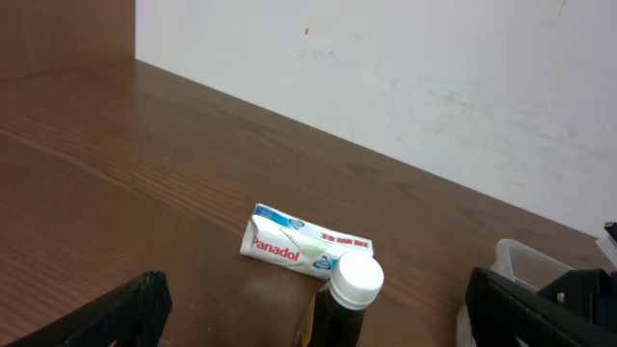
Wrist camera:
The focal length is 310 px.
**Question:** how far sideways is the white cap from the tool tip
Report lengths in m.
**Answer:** Around 0.028 m to the right.

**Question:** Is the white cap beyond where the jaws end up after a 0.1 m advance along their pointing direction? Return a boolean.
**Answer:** false

